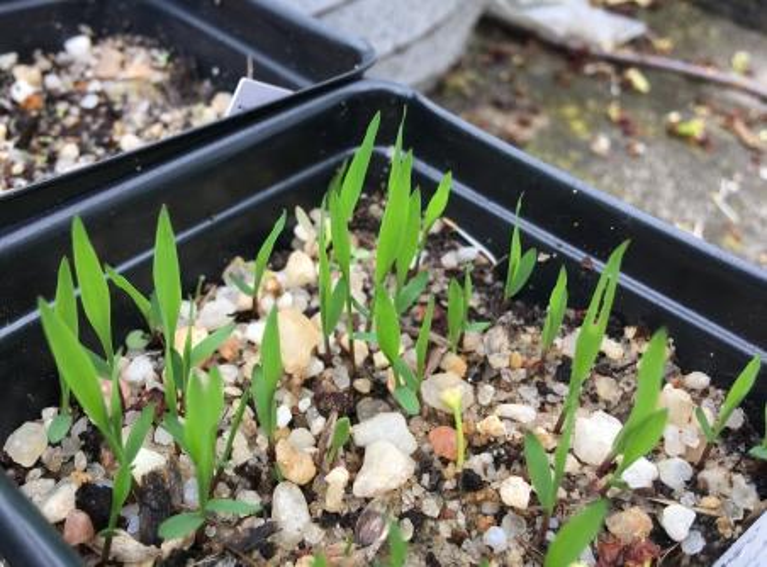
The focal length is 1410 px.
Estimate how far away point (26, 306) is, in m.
0.201
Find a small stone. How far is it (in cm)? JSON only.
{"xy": [296, 340], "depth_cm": 21.1}
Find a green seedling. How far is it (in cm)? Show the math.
Position in the image: (95, 404)
Edges: (41, 299), (109, 550)
Size in the image = sqrt((109 - 41)**2 + (550 - 299)**2) = 260 px
Physical size ~ 3.2 cm
Distance from the camera = focal length * physical size / size in the image = 1410 * 3.2 / 260 = 17.4 cm
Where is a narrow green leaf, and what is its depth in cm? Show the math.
Position in the image: (92, 286)
Edges: (75, 218), (111, 360)
Size in the image = sqrt((111 - 75)**2 + (360 - 218)**2) = 146 px
Physical size ~ 1.9 cm
Distance from the camera = focal length * physical size / size in the image = 1410 * 1.9 / 146 = 18.3 cm
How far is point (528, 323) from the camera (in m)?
0.224
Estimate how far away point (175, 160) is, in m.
0.215
